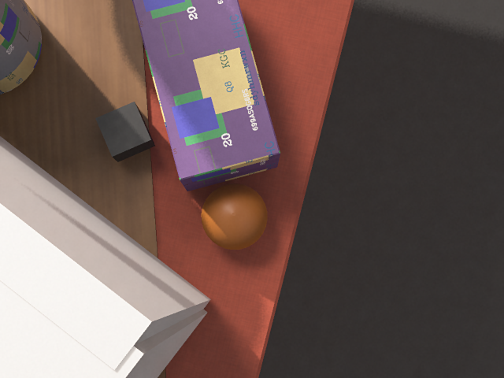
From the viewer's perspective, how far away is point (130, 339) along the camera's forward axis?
9.80 inches

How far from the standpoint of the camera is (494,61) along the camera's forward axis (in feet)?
5.052

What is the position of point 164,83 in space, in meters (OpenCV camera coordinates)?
(-0.053, -0.063, 0.572)

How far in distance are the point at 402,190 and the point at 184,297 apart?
110.7 cm

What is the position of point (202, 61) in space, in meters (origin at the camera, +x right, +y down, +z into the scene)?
(-0.030, -0.077, 0.573)

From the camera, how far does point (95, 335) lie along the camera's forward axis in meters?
0.249

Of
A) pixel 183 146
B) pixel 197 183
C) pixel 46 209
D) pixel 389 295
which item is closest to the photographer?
pixel 46 209

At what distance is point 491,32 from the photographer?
154.5cm

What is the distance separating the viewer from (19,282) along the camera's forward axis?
0.250 m

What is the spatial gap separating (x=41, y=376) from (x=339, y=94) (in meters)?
1.316

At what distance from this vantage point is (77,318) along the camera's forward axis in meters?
0.249

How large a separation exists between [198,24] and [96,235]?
0.695 feet

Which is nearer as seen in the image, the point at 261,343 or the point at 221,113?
the point at 221,113

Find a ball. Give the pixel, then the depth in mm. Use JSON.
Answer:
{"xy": [234, 216], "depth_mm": 590}

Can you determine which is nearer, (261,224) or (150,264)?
(150,264)

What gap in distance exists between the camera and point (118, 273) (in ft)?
1.021

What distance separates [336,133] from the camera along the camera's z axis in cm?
152.8

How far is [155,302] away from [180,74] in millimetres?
281
